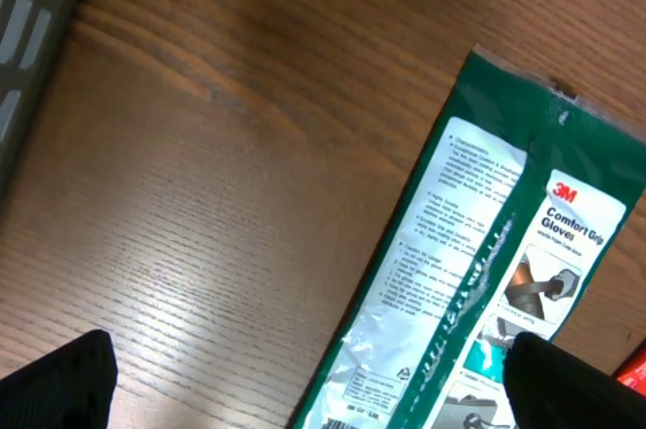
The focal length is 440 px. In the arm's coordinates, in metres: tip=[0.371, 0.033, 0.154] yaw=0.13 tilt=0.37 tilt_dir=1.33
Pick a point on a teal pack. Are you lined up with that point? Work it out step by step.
Teal pack: pixel (528, 178)
Spot straight below the gripper: (267, 229)
Gap right in the picture ≈ 0.152 m
Gap up in the picture ≈ 0.031 m
Picture right, in the arm's axes = (cos(yaw), sin(yaw)) = (cos(0.13), sin(0.13)) = (0.992, 0.130)
Picture up, in the arm's axes = (-sin(yaw), cos(yaw)) = (-0.130, 0.992)
Move = gap right × picture right + gap up × picture up = 0.152 × (0.992, 0.130) + 0.031 × (-0.130, 0.992) = (0.147, 0.051) m
New position = tip + move = (0.371, 0.033) + (0.147, 0.051) = (0.518, 0.084) m
Length of the move = √(0.147² + 0.051²) = 0.156 m
Lined up (within 0.02 m)? 0.156 ≥ 0.02, so no
